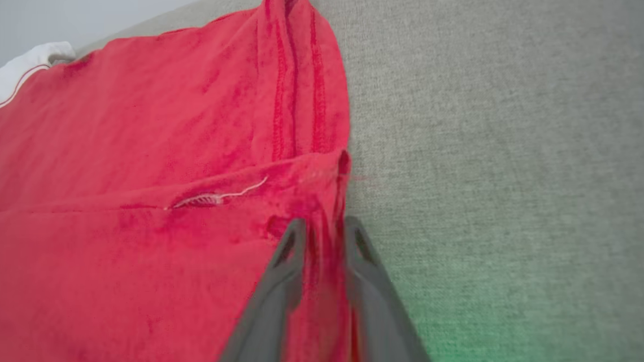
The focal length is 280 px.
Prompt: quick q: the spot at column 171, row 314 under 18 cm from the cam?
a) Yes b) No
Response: a

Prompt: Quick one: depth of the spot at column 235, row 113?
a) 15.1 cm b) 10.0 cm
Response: a

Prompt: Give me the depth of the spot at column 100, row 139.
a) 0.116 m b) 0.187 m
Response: b

